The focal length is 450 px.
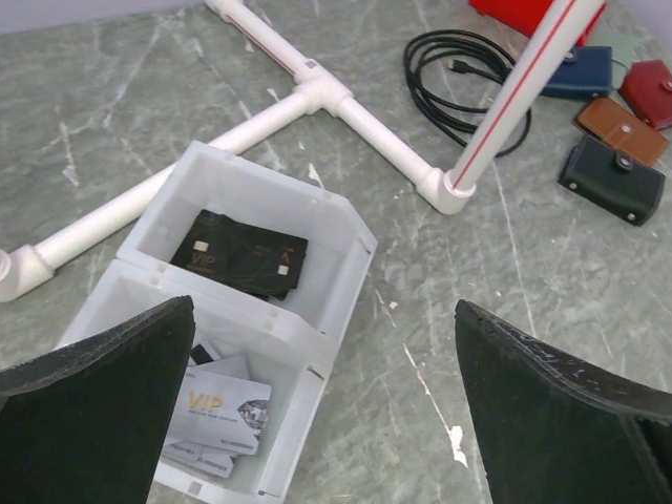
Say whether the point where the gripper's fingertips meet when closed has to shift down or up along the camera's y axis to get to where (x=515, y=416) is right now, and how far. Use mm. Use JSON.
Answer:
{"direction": "down", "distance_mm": 17}

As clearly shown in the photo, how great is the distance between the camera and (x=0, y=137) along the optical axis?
0.45 meters

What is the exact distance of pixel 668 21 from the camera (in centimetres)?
71.4

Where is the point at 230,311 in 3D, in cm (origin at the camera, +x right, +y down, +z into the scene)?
(-7.6, 4.3, 32.7)

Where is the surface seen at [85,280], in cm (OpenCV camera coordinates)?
(-22.0, 2.6, 39.9)

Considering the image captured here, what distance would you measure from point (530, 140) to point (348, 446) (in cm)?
41.7

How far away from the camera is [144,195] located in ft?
1.37

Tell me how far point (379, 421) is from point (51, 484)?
0.34m

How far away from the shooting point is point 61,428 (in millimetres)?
80

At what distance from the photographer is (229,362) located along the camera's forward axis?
37.4cm

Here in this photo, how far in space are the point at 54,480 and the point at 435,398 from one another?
0.36 m

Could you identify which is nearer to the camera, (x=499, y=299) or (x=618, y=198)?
(x=499, y=299)

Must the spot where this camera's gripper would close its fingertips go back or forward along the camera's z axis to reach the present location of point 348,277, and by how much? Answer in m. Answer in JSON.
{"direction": "forward", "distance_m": 0.242}

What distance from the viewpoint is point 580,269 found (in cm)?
48.0

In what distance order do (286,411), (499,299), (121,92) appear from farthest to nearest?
(121,92) → (499,299) → (286,411)

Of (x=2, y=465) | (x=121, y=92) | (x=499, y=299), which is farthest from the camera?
(x=121, y=92)

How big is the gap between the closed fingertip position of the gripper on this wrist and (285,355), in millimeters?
218

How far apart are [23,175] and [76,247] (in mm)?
111

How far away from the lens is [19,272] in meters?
0.36

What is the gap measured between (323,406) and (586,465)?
33.3 centimetres

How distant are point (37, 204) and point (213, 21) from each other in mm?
304

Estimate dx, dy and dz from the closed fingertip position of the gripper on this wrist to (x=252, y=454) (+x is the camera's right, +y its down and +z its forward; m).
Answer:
(-0.060, 0.137, 0.197)

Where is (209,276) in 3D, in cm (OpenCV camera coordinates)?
(-11.3, 2.2, 40.6)

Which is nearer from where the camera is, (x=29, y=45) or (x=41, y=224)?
(x=41, y=224)

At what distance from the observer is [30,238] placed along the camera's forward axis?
16.12 inches

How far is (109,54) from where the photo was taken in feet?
1.69

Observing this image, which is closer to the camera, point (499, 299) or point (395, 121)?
point (499, 299)
